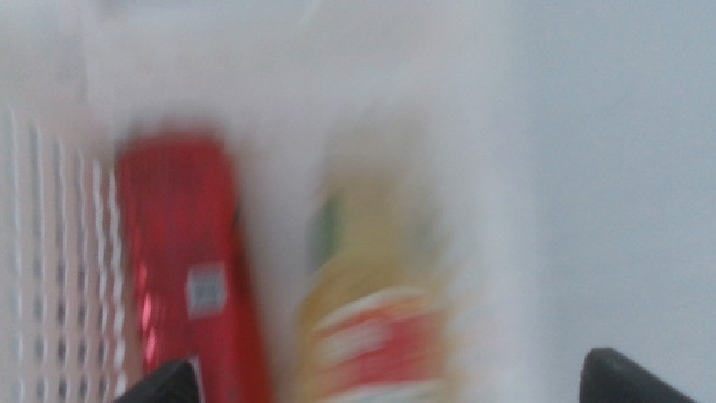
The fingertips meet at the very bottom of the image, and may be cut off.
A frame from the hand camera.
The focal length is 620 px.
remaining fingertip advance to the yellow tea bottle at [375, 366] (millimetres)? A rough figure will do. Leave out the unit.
110

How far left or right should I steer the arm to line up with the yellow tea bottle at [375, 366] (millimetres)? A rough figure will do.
left 2

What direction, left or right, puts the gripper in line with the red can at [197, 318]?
left

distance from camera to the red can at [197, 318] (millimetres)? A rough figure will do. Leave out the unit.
275

